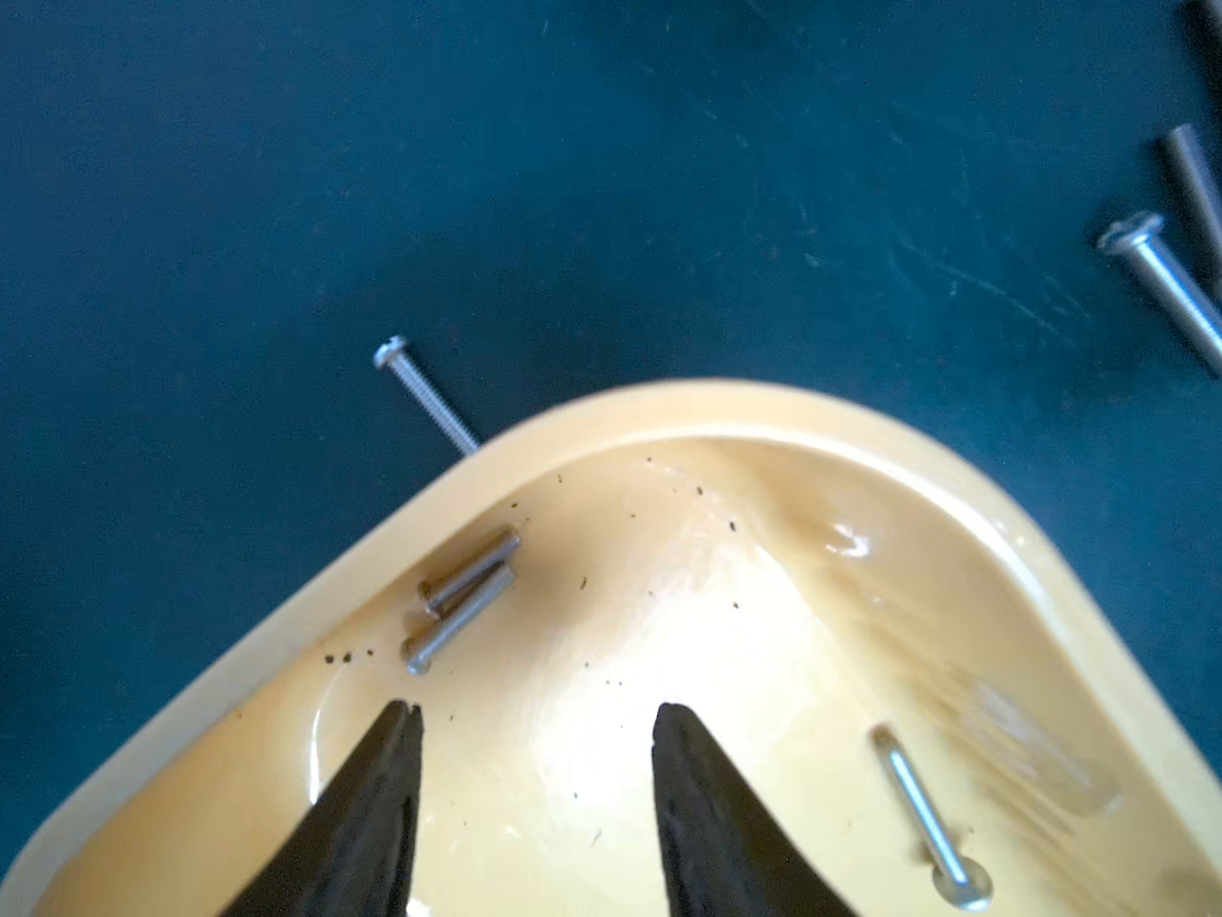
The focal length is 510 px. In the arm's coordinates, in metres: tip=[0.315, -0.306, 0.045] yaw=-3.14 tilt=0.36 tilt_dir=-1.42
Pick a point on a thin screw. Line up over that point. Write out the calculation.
Thin screw: at (390, 354)
Where the gripper would land: (547, 645)
Offset right in the picture ~ -0.037 m
Offset up in the picture ~ 0.067 m
Picture right, in the arm's axes = (cos(yaw), sin(yaw)) = (cos(-3.14), sin(-3.14)) = (-1.000, -0.002)
Picture up, in the arm's axes = (-sin(yaw), cos(yaw)) = (0.002, -1.000)
Move = offset right * picture right + offset up * picture up = -0.037 * (-1.000, -0.002) + 0.067 * (0.002, -1.000) = (0.037, -0.067) m
New position = tip + move = (0.315, -0.306) + (0.037, -0.067) = (0.352, -0.373) m
Length of the move = sqrt(0.037**2 + (-0.067)**2) = 0.077 m
Already lined up (within 0.02 m)? 0.077 >= 0.02, so no
